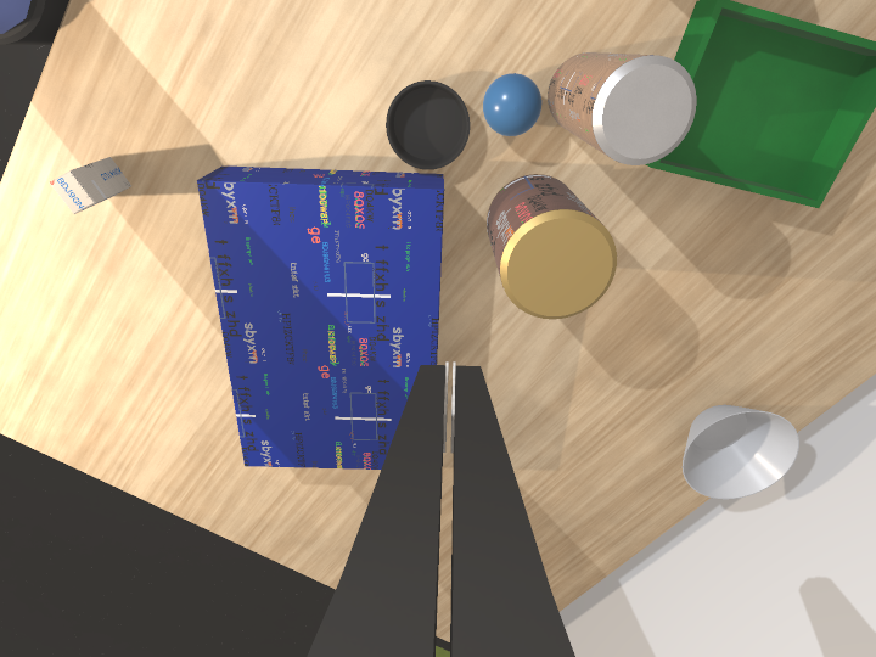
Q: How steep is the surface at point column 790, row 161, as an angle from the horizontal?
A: 0°
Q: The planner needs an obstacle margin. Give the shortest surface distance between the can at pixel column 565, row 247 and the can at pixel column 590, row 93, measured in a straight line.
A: 3.5 centimetres
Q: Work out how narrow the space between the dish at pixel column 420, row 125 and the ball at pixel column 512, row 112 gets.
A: 1.0 centimetres
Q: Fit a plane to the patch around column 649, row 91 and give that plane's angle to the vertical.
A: 90°
